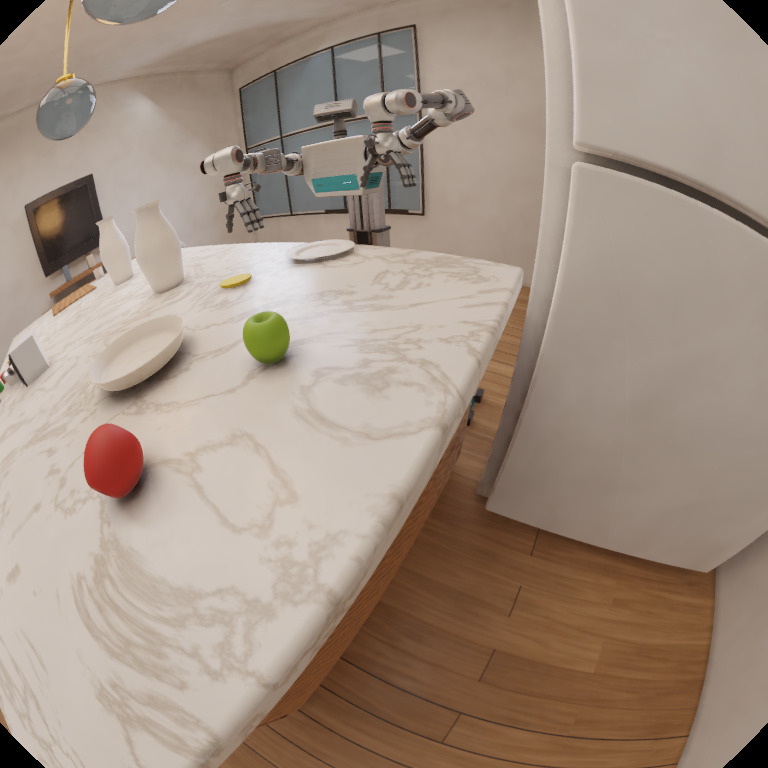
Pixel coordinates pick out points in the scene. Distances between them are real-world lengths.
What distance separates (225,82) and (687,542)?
22.832ft

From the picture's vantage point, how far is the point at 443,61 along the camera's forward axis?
75.18 inches

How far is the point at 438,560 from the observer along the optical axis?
42.79 inches

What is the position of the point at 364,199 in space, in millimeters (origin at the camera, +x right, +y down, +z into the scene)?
(-97, -921, 1350)

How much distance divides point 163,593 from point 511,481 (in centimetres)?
101.4

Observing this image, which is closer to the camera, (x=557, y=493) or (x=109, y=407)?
(x=109, y=407)

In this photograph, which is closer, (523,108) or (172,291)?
(172,291)

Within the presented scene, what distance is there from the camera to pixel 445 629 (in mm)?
862

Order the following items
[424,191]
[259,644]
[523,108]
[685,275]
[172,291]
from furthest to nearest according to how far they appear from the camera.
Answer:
[424,191], [523,108], [172,291], [685,275], [259,644]

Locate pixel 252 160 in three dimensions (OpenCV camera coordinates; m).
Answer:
(-0.478, -0.813, 0.845)

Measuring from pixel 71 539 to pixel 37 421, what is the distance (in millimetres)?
488

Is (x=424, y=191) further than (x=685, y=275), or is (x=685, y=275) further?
(x=424, y=191)

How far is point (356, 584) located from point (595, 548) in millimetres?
1325

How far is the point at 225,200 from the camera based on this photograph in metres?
0.724

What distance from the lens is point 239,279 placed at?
86.1 centimetres

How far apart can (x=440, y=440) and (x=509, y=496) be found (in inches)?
32.18

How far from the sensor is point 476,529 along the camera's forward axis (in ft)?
3.861

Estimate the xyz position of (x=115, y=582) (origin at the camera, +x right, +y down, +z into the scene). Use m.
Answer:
(-0.311, 0.230, 0.205)

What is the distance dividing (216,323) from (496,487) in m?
1.031

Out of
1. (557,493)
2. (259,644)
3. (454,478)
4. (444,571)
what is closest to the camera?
(259,644)

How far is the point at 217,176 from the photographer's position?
364.7cm

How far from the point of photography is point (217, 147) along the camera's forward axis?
3377mm

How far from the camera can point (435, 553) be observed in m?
1.112
